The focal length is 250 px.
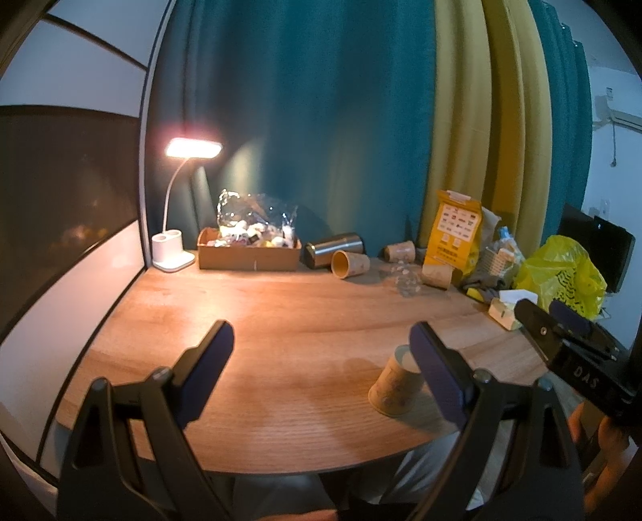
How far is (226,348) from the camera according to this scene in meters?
0.100

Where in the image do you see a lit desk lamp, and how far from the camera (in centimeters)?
(177,241), 56.4 centimeters

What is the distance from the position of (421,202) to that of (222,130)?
664mm

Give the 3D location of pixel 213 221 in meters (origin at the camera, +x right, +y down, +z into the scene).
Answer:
(-0.293, -0.106, 0.627)

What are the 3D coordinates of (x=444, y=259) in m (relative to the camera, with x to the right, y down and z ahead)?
(0.372, 0.000, 0.672)

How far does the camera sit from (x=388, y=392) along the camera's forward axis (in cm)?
26.9

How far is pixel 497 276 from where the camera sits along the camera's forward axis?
1.764ft

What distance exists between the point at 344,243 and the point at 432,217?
359 millimetres

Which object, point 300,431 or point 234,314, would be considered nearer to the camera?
point 300,431

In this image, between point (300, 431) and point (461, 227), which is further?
point (461, 227)

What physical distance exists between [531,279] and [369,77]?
702 millimetres

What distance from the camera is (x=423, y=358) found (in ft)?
0.309

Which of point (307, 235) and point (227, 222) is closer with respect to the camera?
point (227, 222)

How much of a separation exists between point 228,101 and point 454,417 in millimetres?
684

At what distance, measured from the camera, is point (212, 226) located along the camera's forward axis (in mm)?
635

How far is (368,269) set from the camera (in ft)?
2.142

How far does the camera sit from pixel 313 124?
0.584 meters

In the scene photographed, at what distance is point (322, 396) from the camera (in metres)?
0.297
